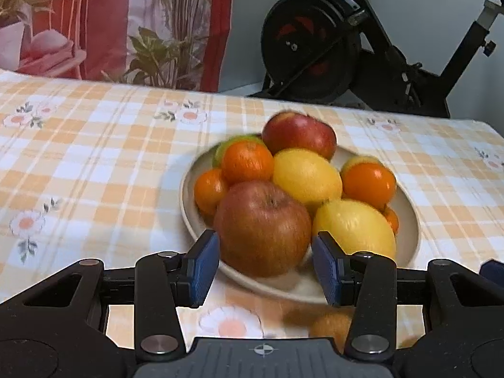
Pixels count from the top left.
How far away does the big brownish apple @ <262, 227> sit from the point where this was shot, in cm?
21.2cm.
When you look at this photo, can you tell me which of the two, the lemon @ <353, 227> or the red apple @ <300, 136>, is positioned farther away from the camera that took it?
The red apple.
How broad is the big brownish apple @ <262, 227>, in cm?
6.4cm.
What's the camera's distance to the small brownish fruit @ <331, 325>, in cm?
18.8cm.
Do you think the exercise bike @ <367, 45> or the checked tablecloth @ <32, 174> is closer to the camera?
The checked tablecloth.
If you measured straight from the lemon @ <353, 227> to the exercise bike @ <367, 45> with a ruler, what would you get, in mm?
1208mm.
